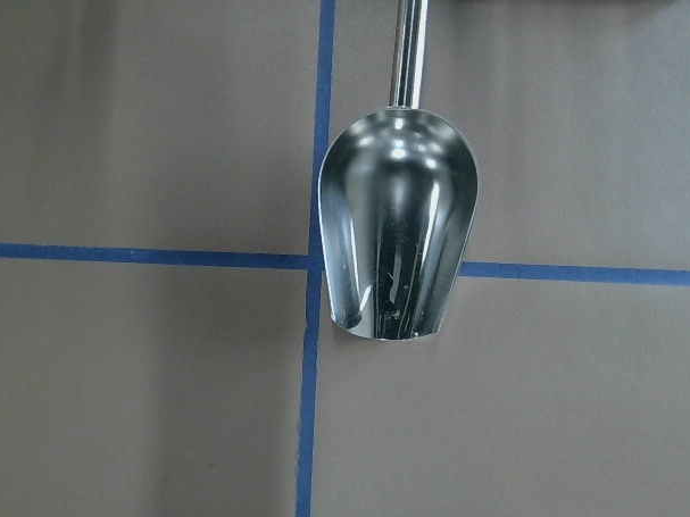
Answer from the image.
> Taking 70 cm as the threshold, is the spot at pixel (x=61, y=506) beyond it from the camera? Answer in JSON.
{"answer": false}
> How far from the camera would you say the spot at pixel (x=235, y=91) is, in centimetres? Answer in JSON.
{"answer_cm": 36.4}
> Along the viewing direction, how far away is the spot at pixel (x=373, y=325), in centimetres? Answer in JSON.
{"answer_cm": 33.9}
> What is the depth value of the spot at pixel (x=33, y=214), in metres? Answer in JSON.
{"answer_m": 0.363}
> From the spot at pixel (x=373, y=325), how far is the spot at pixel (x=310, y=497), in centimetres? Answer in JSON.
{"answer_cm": 12.3}
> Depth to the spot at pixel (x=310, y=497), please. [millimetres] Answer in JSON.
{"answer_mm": 351}
